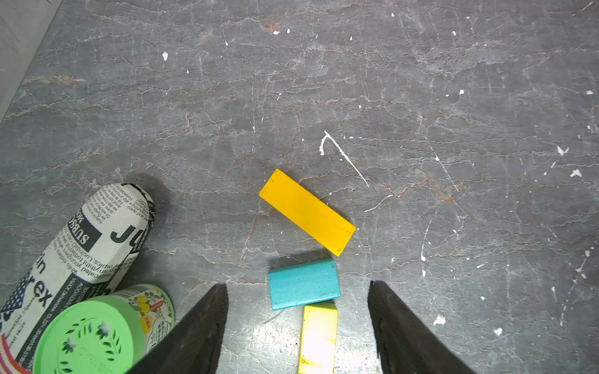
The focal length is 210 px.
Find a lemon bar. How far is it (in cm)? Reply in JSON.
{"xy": [318, 338], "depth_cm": 17.8}
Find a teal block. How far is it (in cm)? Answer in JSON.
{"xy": [304, 284], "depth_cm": 18.5}
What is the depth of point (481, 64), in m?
0.241
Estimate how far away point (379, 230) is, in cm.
20.6
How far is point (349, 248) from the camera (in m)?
0.204
